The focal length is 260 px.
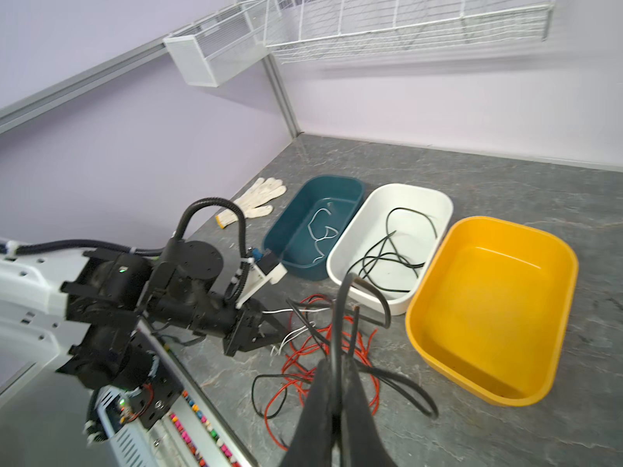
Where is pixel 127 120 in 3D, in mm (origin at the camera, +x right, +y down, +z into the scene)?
(-437, -255, 661)

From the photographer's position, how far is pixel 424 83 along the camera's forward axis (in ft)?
2.002

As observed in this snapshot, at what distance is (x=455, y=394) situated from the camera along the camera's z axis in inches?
13.23

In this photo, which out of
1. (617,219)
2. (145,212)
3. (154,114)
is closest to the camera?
(617,219)

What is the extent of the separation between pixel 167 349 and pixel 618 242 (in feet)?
2.662

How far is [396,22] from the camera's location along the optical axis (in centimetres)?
54.9

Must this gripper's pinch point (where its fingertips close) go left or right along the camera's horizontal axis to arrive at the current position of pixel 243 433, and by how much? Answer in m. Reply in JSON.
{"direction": "left", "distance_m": 0.104}

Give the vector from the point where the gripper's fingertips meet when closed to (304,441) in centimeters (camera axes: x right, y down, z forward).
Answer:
(-0.9, -0.3, -3.4)

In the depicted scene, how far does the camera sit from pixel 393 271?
0.476m

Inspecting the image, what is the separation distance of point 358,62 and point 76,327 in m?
0.776

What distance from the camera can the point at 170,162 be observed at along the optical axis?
2.475 ft

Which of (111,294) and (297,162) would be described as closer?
(111,294)

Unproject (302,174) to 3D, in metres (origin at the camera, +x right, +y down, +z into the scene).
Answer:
(-0.021, -0.171, 0.799)

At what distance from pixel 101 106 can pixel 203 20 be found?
32.9 centimetres

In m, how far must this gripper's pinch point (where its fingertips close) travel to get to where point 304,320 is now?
0.391

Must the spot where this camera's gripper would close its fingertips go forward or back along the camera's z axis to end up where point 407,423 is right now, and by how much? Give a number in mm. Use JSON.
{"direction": "forward", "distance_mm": 241}

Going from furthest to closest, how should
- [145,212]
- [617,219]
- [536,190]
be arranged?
[145,212] → [536,190] → [617,219]

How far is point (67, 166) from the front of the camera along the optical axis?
2.017 ft

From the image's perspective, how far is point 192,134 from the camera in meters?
0.777

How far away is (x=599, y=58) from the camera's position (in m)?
0.396

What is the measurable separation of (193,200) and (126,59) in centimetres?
35.2

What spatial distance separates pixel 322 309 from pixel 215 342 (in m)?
0.217

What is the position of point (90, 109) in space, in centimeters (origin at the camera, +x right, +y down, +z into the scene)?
(-48.0, -25.6, 61.2)

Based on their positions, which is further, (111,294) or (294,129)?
(294,129)

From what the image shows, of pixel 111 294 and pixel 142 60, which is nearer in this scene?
pixel 111 294

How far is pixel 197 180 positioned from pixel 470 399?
2.685ft

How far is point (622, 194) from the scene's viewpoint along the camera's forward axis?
1.353 ft
